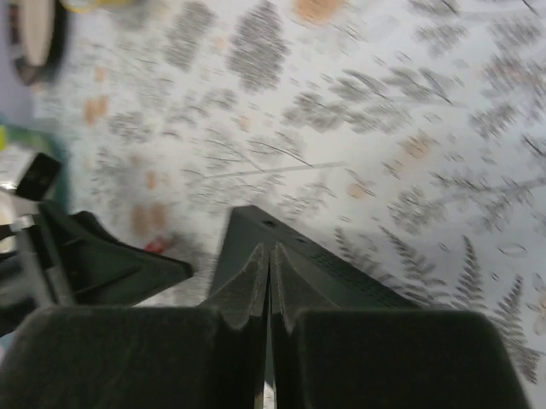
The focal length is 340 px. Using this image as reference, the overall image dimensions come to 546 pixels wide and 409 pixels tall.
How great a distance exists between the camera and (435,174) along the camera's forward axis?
17.2 centimetres

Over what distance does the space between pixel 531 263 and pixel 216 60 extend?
251mm

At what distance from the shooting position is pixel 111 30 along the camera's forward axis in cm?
38.5

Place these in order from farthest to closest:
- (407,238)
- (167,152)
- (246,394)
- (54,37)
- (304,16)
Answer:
(54,37)
(167,152)
(304,16)
(407,238)
(246,394)

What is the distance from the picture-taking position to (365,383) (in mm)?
30

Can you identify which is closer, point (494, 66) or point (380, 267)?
point (494, 66)

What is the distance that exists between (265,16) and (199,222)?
17.5 centimetres

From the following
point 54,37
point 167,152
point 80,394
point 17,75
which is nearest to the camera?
point 80,394

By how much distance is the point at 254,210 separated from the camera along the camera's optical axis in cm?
24.8

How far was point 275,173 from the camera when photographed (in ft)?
0.79

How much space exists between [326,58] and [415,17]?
5.4 cm

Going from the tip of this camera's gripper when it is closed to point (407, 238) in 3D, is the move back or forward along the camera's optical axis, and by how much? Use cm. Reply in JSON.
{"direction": "forward", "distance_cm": 3.5}

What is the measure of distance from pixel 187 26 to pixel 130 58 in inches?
4.00

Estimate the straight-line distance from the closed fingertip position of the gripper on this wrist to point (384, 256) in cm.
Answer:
8.0

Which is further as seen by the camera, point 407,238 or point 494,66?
point 407,238

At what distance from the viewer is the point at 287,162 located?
0.23 m

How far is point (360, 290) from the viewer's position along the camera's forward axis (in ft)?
0.59

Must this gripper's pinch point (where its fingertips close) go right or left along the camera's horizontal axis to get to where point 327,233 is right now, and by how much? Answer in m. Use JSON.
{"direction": "right", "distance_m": 0.036}

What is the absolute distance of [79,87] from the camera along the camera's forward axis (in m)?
0.45

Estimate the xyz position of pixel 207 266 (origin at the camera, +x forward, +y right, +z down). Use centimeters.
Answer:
(29.9, -5.9, 5.2)

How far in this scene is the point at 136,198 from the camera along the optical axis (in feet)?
1.22

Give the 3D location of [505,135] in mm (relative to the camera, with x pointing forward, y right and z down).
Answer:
(152, 106, -34)

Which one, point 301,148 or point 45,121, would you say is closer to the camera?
point 301,148

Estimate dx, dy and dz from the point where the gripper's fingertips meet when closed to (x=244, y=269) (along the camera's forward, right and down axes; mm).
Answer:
(-40, -8, 1)

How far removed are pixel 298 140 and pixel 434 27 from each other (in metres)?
0.10

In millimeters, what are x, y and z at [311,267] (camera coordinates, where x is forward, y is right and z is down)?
(194, 22, 34)

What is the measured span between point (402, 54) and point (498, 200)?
9.0cm
